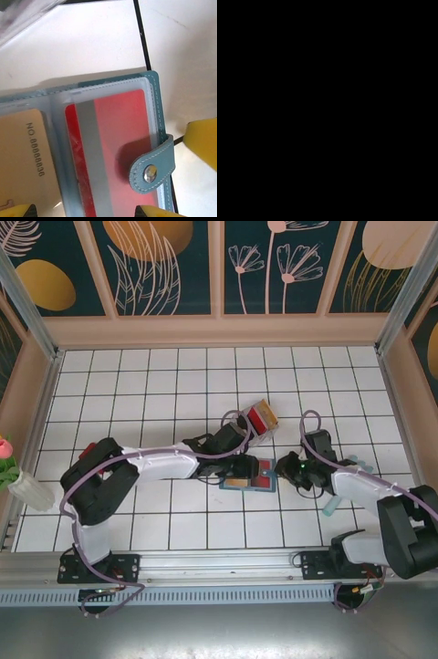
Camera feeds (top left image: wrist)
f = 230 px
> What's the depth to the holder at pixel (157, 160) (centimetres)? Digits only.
13.3
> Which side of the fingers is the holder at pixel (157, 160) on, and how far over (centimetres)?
4.2 right
